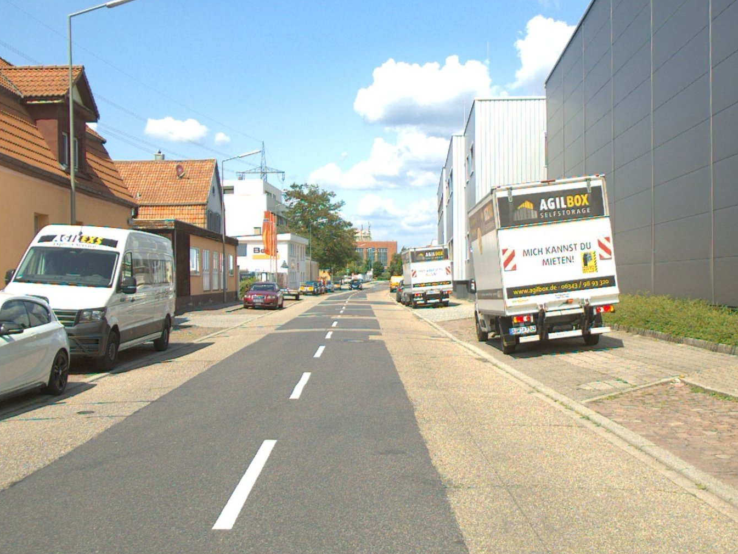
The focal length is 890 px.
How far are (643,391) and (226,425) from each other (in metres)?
5.81

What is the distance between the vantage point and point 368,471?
7.09 metres

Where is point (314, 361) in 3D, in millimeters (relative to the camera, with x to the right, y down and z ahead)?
(-1013, 1485, 16466)

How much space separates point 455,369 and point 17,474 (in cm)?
936

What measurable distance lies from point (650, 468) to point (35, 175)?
1855 cm

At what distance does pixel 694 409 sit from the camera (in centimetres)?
1027

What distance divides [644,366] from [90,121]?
19.3 metres

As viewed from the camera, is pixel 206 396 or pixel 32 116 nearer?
pixel 206 396

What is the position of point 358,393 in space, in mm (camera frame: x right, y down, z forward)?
(-139, 1498, 11949)

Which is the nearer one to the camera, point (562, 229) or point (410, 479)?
point (410, 479)

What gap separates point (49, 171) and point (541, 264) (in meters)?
13.3

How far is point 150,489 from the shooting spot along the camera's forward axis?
6.64 m

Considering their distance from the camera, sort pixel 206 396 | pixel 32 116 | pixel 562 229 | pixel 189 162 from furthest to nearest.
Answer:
pixel 189 162 → pixel 32 116 → pixel 562 229 → pixel 206 396

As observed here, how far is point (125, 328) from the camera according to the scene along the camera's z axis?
16.8 m

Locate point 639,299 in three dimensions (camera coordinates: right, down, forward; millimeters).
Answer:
(7551, 604, 24642)

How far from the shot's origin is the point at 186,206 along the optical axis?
65.6 metres

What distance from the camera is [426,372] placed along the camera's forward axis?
15.2m

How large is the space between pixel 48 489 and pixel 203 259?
42584mm

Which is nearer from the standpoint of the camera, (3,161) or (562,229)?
(562,229)

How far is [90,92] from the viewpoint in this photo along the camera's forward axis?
2673cm

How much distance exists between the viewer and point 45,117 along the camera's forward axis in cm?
2475

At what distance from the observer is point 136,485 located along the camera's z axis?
6710mm

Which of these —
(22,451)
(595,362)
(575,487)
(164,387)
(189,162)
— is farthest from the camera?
(189,162)
